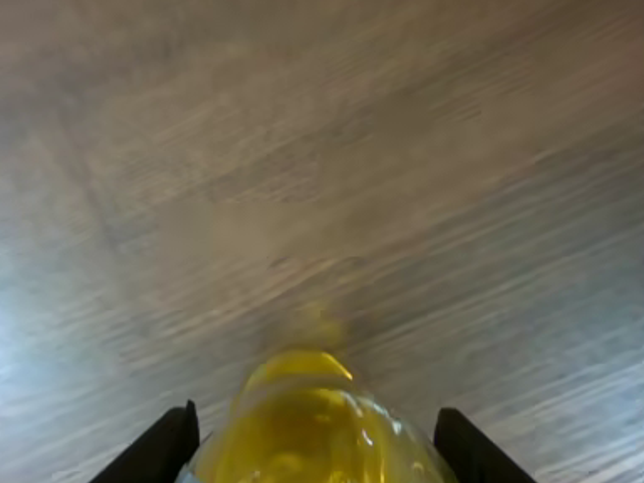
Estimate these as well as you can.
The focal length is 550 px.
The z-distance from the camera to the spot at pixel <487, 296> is 8 inches.
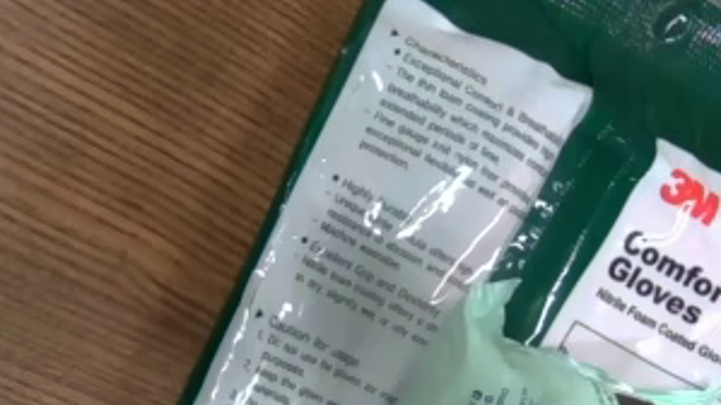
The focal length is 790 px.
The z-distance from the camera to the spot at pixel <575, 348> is 8 inches.
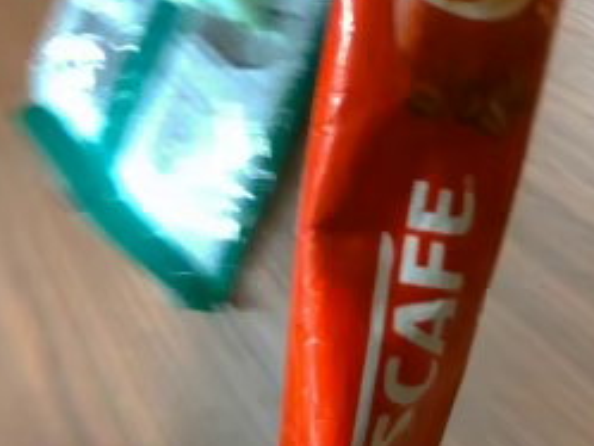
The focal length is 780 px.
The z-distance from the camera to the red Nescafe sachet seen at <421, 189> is 3 inches.
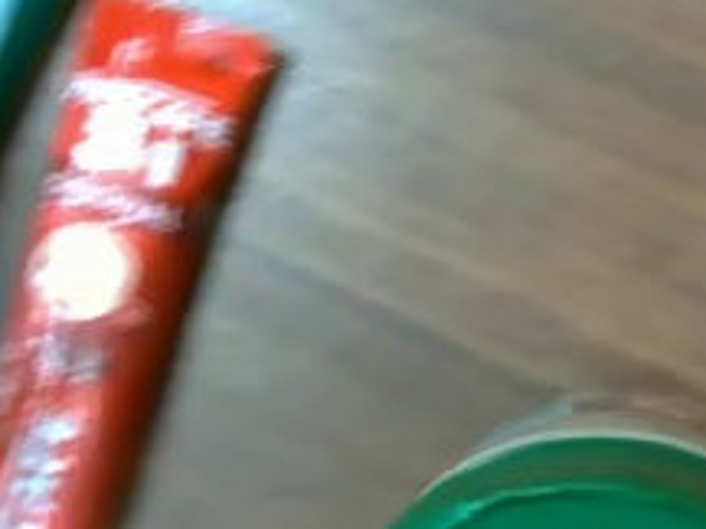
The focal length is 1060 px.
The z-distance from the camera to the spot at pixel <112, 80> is 8 inches.
